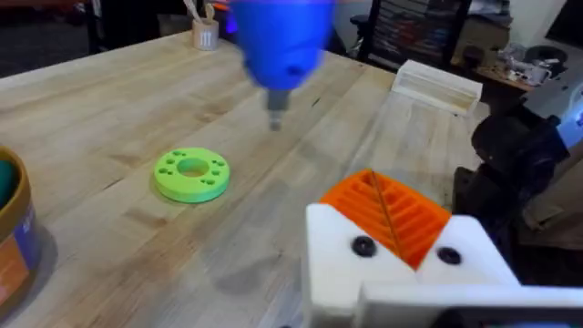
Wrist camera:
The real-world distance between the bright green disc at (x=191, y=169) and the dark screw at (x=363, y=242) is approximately 13.9 inches.
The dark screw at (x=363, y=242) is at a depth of 4.5 inches.
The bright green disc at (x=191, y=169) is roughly 3.4 inches across.
